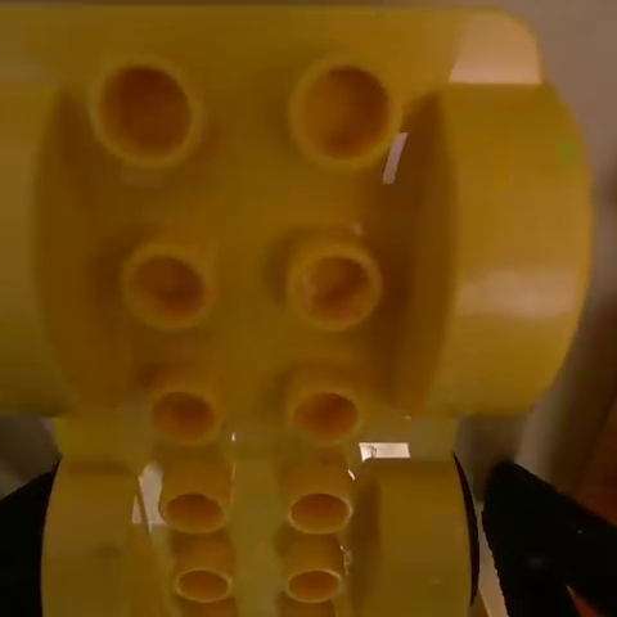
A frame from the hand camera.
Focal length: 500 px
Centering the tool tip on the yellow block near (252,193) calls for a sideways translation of 0.3 cm left.
